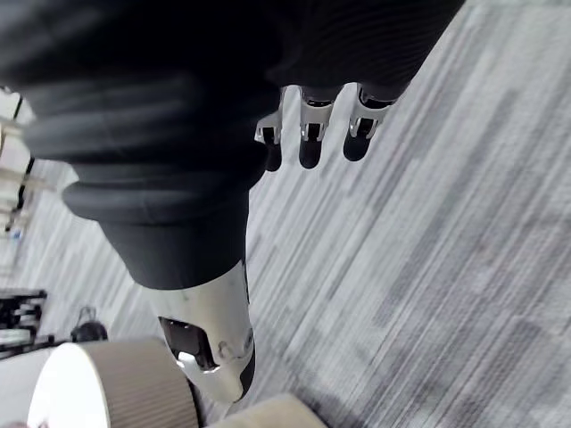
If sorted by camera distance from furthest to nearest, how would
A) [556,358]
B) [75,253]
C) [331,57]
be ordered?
[75,253], [556,358], [331,57]

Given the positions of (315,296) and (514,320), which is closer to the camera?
(514,320)

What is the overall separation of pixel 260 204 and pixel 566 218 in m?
0.59

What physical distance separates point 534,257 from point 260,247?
52.9 cm

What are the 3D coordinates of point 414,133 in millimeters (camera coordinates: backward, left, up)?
(-523, -264, 178)

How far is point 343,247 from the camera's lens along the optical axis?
0.57 meters

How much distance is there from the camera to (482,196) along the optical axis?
1.454 ft

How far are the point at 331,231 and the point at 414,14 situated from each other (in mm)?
541

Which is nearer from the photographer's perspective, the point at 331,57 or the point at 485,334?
the point at 331,57

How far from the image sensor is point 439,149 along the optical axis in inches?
19.37

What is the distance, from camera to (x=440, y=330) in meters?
0.44

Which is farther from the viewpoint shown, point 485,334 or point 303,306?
point 303,306

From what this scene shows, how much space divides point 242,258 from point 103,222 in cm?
3.3

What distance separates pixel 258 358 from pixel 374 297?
32.5 cm

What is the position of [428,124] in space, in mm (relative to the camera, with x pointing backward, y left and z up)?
(-511, -285, 190)

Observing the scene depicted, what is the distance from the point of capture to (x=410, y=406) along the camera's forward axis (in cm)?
44.9

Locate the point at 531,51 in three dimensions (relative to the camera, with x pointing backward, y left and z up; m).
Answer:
(-0.437, -0.423, 0.290)

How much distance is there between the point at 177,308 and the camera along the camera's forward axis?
6.6cm

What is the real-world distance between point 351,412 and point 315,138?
536 millimetres

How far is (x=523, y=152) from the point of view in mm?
422

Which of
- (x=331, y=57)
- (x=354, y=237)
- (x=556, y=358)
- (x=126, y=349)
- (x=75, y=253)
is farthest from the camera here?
(x=75, y=253)

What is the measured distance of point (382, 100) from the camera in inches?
4.49

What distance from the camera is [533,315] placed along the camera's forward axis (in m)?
0.38
